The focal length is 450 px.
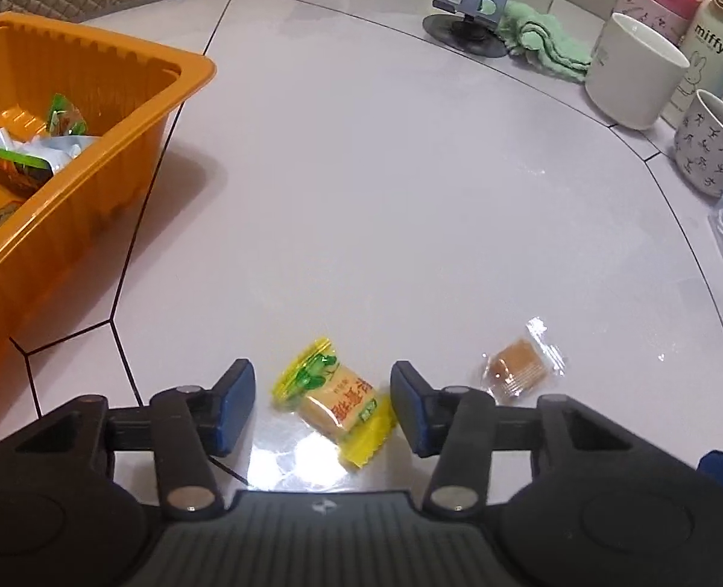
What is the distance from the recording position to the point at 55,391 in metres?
0.153

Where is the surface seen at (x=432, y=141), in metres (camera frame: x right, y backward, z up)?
(0.047, -0.274, 0.096)

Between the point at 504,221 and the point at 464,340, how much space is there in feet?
0.278

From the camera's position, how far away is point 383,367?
188 mm

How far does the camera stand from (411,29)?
36.6 centimetres

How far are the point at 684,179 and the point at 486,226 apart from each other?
250 mm

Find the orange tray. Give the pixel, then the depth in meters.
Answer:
(106, 193), 0.172 meters

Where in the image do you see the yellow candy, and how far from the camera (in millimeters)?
[335, 402], 162 millimeters

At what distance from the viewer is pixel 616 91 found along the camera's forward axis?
31.7 cm

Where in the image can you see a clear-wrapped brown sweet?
[517,369]

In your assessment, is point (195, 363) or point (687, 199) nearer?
point (195, 363)

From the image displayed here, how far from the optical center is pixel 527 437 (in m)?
0.095

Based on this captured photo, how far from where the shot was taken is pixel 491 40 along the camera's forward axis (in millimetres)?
381

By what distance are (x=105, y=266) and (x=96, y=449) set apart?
14.5 centimetres

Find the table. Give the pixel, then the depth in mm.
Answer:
(395, 193), 243 mm

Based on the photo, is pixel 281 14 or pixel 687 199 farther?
pixel 281 14

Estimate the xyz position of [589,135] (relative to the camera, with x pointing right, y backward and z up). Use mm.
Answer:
(191, -320, 126)

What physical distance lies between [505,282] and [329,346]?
102mm

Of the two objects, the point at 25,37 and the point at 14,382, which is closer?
the point at 14,382

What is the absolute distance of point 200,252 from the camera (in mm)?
202

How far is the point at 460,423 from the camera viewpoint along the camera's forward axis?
9.1cm
